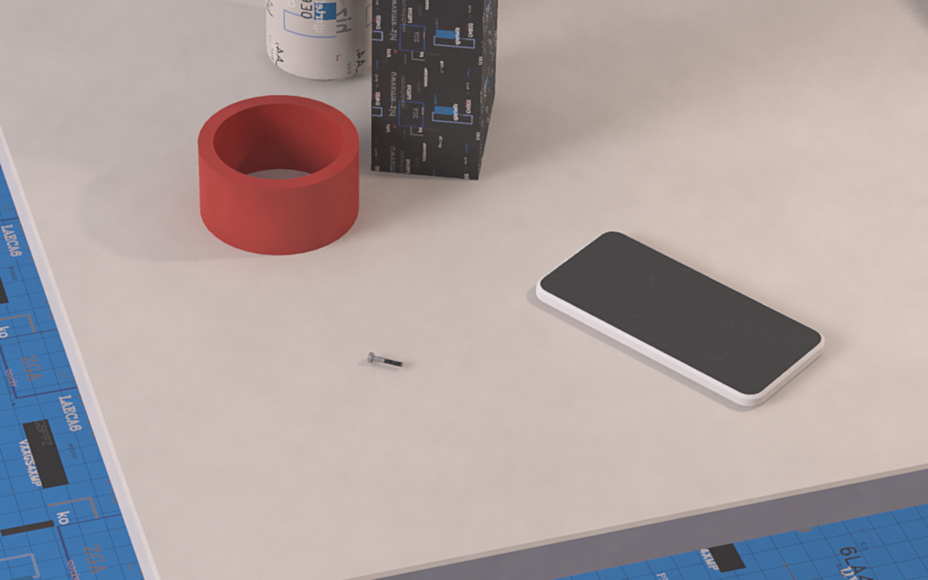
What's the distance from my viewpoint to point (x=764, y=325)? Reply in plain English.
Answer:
About 1.85 metres.
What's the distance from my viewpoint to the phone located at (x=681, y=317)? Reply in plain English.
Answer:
I'd say 1.85 metres.
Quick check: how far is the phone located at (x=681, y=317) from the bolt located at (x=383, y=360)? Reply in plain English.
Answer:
That's roughly 0.17 metres.
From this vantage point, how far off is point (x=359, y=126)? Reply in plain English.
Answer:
About 2.01 metres.
